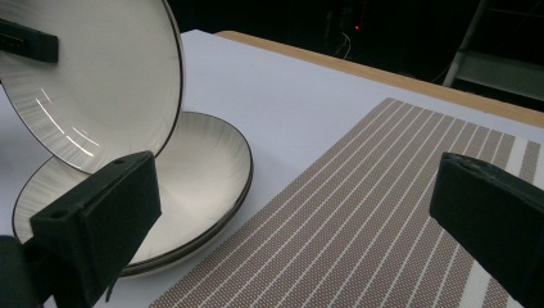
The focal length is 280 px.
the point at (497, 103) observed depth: 0.411 metres
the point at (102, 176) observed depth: 0.071 metres
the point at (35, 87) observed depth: 0.242 metres
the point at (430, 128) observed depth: 0.328 metres
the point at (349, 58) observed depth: 1.877 metres
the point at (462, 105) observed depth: 0.398 metres
